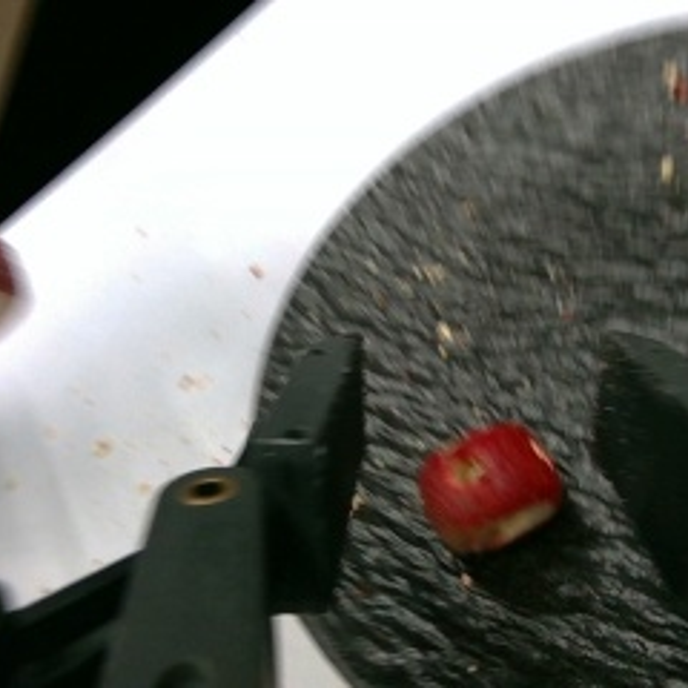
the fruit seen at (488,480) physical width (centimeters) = 3.0
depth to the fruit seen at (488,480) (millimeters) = 131
